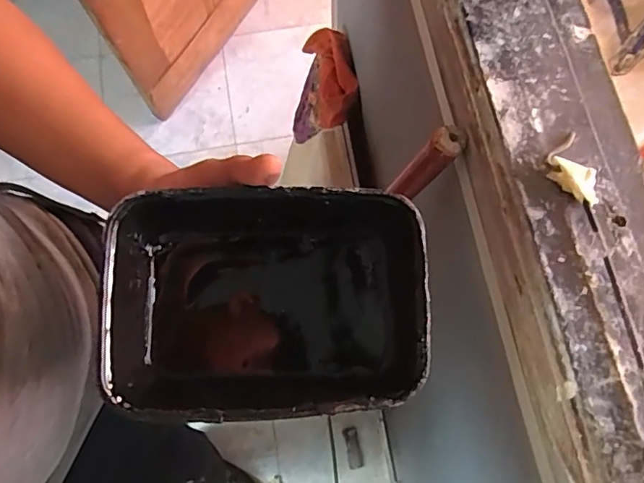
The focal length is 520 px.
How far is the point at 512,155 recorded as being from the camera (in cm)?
33.2

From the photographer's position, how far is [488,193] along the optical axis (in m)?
0.345

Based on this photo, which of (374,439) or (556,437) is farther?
(374,439)

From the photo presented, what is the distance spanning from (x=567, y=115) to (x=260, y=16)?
1549mm

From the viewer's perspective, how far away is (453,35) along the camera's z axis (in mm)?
372

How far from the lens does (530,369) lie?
0.327 meters

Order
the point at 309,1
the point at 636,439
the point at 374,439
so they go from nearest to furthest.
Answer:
the point at 636,439 → the point at 374,439 → the point at 309,1

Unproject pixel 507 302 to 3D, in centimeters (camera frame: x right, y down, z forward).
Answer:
(12.6, 4.2, 34.8)

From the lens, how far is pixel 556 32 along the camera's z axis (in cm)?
35.6

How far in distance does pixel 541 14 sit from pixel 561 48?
0.029 m

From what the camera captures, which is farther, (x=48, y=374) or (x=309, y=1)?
(x=309, y=1)

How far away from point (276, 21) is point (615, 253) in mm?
1603

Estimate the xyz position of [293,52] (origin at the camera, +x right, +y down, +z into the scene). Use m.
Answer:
(-0.092, -0.607, 1.660)

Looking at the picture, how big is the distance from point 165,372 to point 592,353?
247mm

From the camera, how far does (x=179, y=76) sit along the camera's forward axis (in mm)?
1521

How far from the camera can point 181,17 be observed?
4.626ft

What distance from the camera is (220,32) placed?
1.604m

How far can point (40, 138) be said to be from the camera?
0.369m

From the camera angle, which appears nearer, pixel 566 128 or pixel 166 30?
pixel 566 128

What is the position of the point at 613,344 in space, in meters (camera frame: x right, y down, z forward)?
(0.169, 0.060, 0.295)

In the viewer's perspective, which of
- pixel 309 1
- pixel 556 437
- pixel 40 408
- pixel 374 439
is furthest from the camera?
pixel 309 1

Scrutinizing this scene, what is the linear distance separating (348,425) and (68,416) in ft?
3.656

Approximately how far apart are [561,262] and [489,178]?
0.236 feet
